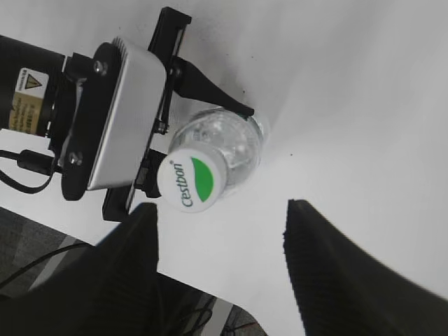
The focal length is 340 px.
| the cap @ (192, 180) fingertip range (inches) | 1.6 |
